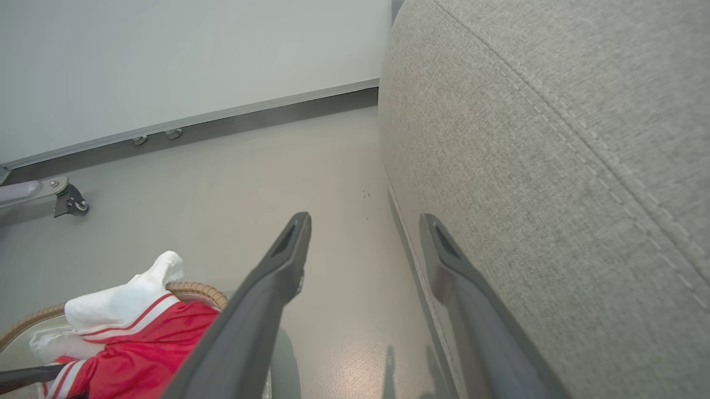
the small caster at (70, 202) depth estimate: 56 centimetres
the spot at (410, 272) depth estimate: 44 centimetres
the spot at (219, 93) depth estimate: 58 centimetres
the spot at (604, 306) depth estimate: 10 centimetres
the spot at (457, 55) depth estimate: 18 centimetres
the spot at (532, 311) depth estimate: 12 centimetres
